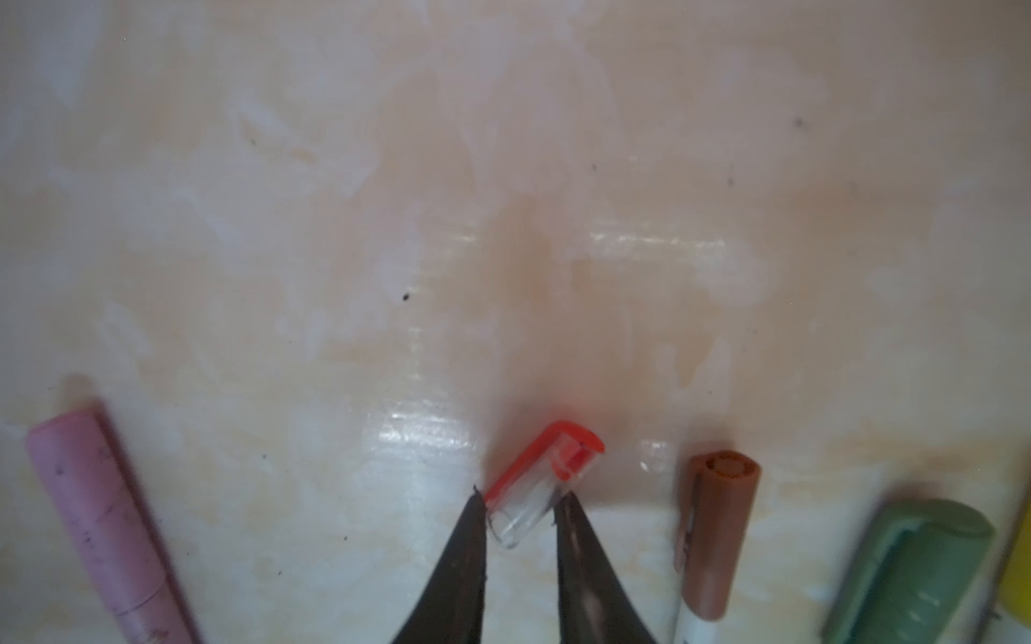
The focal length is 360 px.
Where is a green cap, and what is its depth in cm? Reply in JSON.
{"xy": [914, 568], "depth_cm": 8.7}
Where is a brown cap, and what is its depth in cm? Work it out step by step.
Pixel: (720, 529)
Edges: (688, 606), (728, 450)
Size in the image = sqrt((728 - 688)**2 + (606 - 450)**2) = 161 px
Actual size ~ 4.2 cm
Distance = focal length * actual size / size in the image = 360 * 4.2 / 161 = 9.4 cm
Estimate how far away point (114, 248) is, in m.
0.090
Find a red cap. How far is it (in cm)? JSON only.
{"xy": [544, 480], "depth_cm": 8.8}
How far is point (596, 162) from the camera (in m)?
0.077
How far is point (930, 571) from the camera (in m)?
0.085
